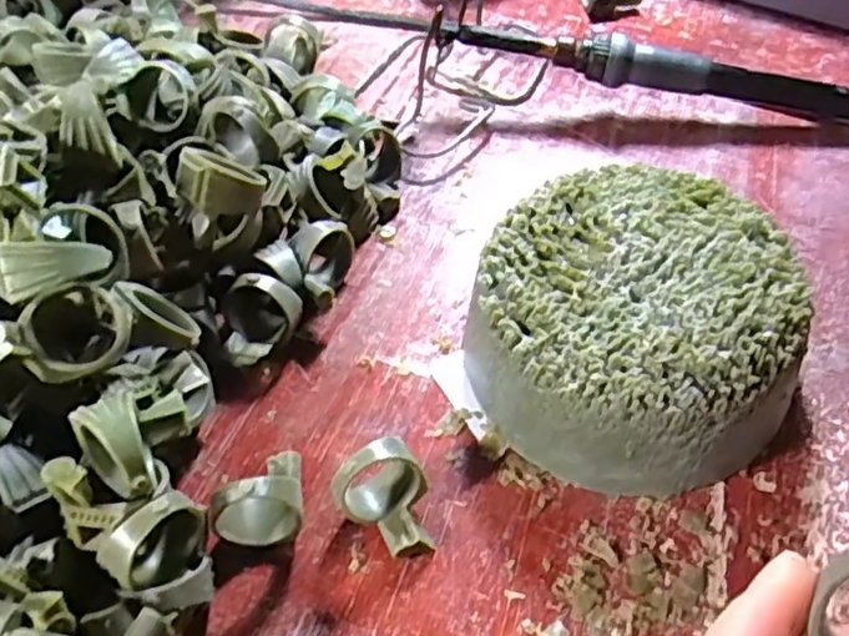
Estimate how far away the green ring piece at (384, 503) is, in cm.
21.5
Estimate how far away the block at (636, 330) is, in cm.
24.1
